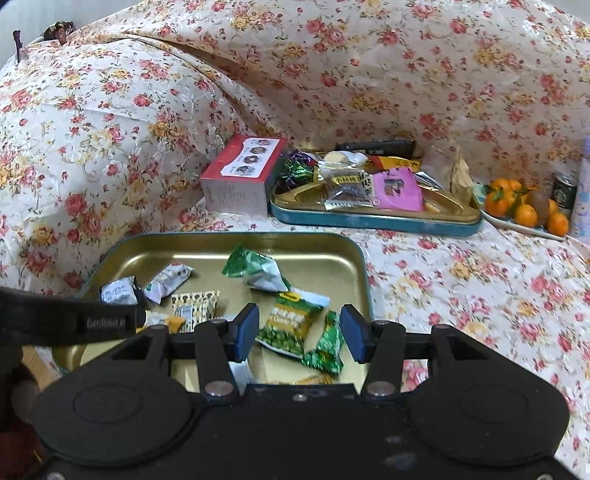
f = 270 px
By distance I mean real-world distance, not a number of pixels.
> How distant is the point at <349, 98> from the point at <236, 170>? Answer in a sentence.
They're about 216 mm apart.
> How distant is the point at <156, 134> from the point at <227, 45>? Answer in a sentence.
They're about 194 mm apart.
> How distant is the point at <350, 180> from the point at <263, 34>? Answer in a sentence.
They're about 270 mm apart.
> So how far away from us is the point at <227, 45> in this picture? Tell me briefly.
349 mm.
